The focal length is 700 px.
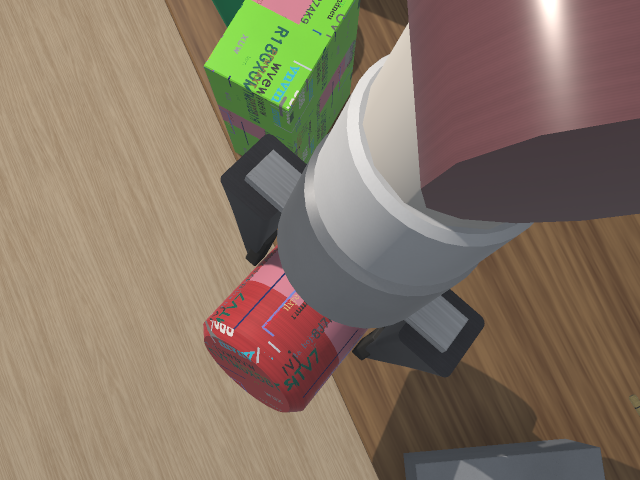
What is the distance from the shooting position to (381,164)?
8.40 inches

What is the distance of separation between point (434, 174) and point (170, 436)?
4.287ft

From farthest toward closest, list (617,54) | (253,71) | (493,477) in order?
(493,477), (253,71), (617,54)

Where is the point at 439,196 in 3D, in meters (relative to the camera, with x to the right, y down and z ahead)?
(0.028, -0.010, 0.164)

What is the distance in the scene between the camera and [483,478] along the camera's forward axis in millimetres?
488

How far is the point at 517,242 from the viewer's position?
594 millimetres

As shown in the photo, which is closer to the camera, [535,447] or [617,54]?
[617,54]

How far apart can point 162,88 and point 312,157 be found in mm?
1297

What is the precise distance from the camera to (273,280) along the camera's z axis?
38.6cm

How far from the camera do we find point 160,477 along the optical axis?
1341 millimetres

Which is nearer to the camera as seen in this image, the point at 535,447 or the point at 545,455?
the point at 545,455

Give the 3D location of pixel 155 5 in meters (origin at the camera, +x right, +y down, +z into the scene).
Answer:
(-0.358, -0.510, 1.529)

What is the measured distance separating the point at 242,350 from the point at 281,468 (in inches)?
41.33

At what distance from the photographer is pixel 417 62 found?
0.159 metres

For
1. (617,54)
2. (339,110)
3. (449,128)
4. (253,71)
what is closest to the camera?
(617,54)

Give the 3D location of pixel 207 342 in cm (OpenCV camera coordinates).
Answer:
(-6.4, 5.8, 39.7)

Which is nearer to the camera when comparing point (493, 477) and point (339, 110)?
point (493, 477)

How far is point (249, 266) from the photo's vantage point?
1.419m

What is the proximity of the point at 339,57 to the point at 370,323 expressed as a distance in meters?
0.256

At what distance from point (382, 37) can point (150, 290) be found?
3.017 ft

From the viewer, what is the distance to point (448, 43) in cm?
14.3

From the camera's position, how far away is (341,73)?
0.532 meters
